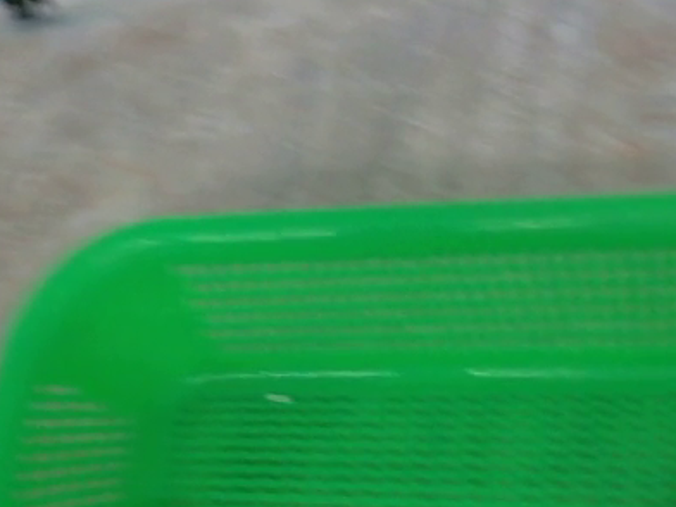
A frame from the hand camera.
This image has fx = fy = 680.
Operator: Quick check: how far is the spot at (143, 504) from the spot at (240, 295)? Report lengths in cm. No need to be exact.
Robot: 11 centimeters.
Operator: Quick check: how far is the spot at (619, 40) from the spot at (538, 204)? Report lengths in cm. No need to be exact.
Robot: 22 centimeters.
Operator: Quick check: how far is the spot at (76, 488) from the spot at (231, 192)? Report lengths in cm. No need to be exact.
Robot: 20 centimeters.
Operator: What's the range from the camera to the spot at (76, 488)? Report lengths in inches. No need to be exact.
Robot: 11 inches.
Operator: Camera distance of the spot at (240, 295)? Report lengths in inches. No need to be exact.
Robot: 12 inches.
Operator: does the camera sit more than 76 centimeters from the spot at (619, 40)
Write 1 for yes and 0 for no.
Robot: 0
